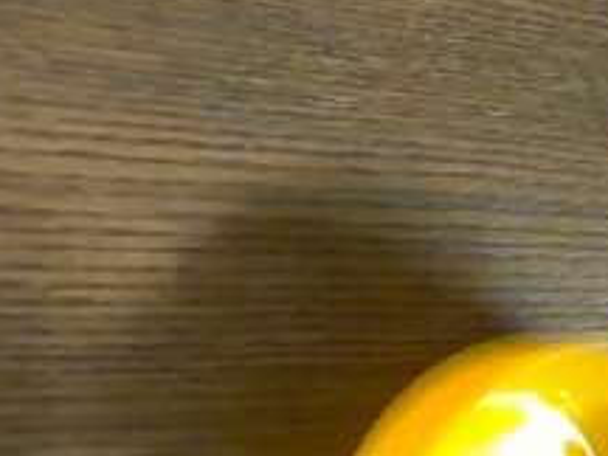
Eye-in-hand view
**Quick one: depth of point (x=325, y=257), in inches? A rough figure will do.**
5 inches

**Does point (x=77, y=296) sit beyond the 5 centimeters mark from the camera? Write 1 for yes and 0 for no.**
1

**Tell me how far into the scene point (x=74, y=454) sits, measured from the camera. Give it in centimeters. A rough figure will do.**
12 centimeters

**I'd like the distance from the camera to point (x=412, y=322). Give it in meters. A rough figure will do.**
0.13 meters

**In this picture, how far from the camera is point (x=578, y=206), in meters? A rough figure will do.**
0.15 meters

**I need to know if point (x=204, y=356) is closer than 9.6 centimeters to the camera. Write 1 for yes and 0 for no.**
0

